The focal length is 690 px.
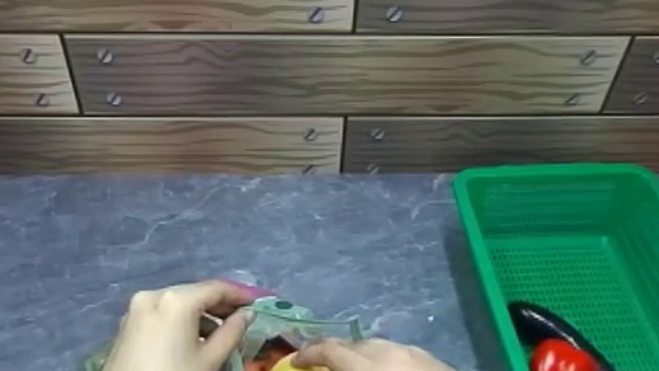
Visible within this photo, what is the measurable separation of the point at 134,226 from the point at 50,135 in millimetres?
174

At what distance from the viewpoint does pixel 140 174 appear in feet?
3.281

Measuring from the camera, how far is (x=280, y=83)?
902 millimetres

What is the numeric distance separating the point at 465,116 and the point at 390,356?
1.574ft

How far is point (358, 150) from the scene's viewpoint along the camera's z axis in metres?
0.993

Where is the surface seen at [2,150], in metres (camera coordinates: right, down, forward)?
(-0.458, -0.049, 0.955)

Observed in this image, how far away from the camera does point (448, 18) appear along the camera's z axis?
85.4 cm

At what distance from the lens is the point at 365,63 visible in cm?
88.6

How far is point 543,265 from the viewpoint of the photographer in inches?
35.98

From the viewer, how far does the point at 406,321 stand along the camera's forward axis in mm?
835

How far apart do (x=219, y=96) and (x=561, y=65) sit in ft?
1.470

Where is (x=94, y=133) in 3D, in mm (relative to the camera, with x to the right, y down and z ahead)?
(-326, -71, 950)

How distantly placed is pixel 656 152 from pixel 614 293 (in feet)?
0.875

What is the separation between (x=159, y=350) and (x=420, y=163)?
1.993 ft

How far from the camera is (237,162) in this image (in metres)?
1.004

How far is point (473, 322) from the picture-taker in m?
0.845

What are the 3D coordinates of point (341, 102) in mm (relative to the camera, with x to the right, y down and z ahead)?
(16, -110, 931)
